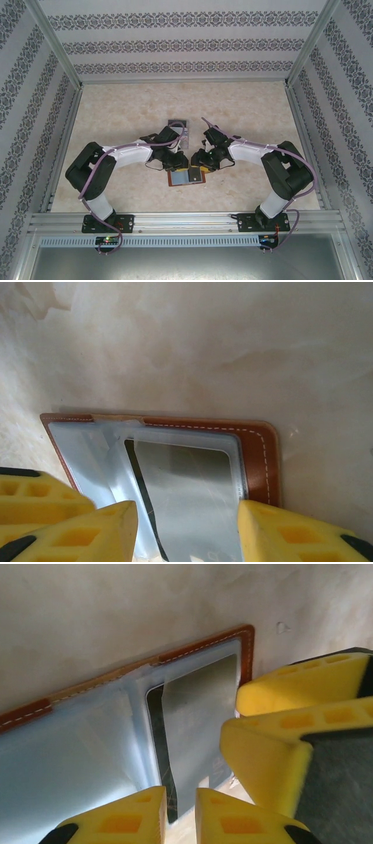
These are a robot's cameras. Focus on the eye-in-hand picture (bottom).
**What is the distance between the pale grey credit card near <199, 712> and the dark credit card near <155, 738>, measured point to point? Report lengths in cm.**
2.7 cm.

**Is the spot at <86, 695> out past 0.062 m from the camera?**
Yep.

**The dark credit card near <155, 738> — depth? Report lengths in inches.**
4.5 in.

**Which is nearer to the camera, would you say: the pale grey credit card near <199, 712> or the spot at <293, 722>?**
The spot at <293, 722>.

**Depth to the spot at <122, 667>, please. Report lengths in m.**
0.093 m.

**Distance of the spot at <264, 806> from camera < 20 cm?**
Yep.

